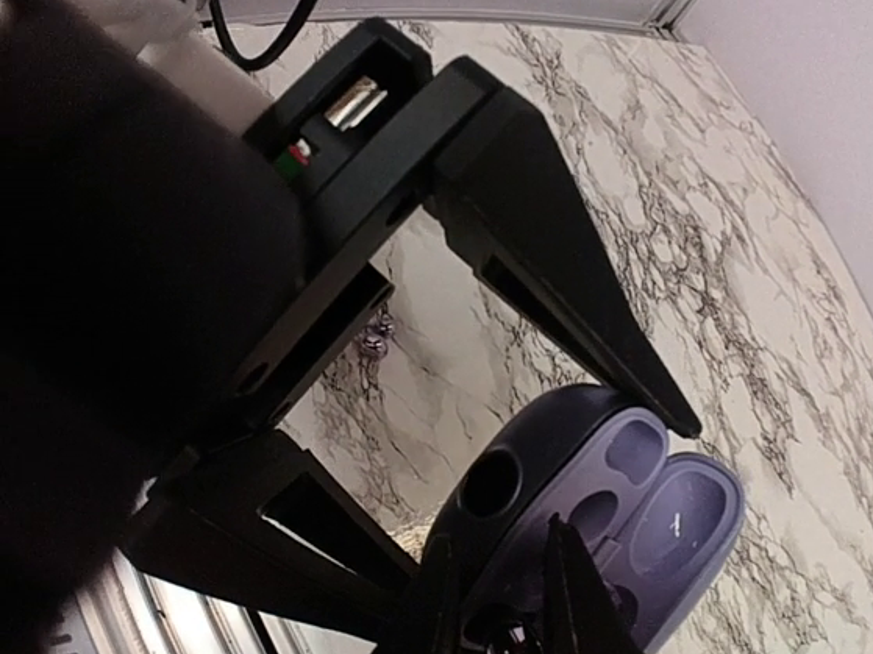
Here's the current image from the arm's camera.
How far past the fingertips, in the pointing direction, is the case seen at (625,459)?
17 mm
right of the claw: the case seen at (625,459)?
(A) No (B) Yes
B
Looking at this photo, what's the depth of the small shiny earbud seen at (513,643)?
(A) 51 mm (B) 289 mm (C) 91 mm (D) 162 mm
C
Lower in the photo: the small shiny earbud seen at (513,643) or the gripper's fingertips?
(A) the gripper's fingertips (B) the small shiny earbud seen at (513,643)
B
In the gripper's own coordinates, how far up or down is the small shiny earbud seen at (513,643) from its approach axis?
down by 16 mm
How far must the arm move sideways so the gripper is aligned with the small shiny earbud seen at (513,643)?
right by 4 mm
